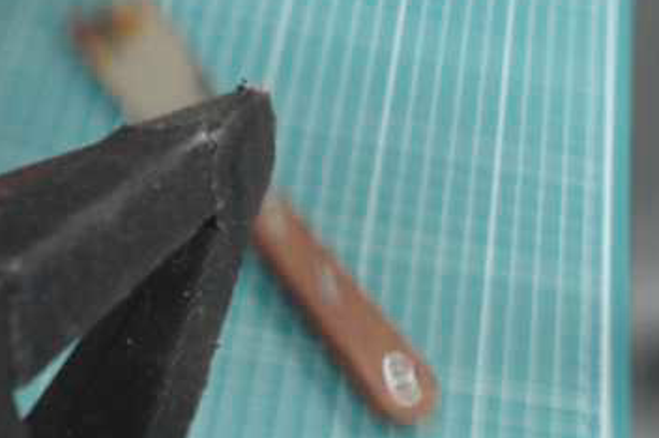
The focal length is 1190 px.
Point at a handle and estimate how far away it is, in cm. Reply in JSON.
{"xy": [395, 382], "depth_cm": 43.3}
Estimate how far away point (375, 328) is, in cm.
44.4
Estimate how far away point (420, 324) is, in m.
0.455
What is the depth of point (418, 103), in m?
0.514
